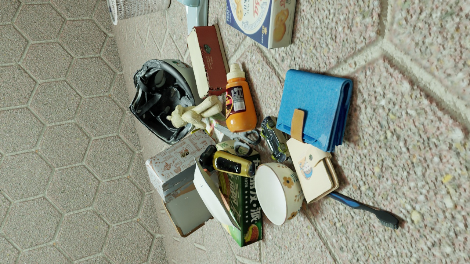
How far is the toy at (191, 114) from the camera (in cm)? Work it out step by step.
Opposite edges: (166, 118), (221, 102)
Physical size ≈ 14.4 cm
Apparent size = √((221 - 166)² + (118 - 102)²) = 57 px
Focal length ≈ 340 px
Depth = focal length · physical size / apparent size = 340 · 14.4 / 57 = 85.9 cm
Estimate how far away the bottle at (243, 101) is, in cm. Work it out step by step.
Opposite edges: (238, 63), (238, 132)
Physical size ≈ 14.8 cm
Apparent size = 132 - 63 = 69 px
Depth = focal length · physical size / apparent size = 340 · 14.8 / 69 = 72.9 cm
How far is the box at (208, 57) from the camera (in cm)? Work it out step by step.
Opposite edges: (202, 26), (217, 96)
Physical size ≈ 17.8 cm
Apparent size = √((217 - 202)² + (96 - 26)²) = 72 px
Depth = focal length · physical size / apparent size = 340 · 17.8 / 72 = 84.1 cm
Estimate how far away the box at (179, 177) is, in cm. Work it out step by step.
Opposite edges: (170, 146), (212, 218)
Physical size ≈ 22.2 cm
Apparent size = √((212 - 170)² + (218 - 146)²) = 83 px
Depth = focal length · physical size / apparent size = 340 · 22.2 / 83 = 90.9 cm
